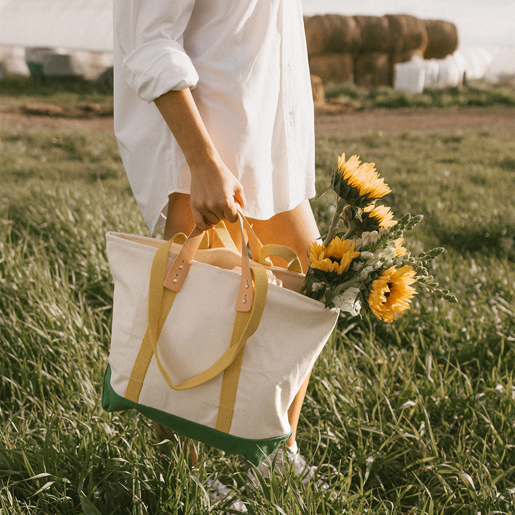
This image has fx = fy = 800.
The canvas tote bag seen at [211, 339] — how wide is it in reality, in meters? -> 0.509 meters
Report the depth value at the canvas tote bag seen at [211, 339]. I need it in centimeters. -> 153.3 centimeters
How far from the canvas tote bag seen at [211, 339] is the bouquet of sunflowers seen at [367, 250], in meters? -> 0.341 meters
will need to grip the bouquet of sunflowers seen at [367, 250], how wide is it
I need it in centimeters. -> 31.3 centimeters
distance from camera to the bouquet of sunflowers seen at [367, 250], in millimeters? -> 1472 millimeters
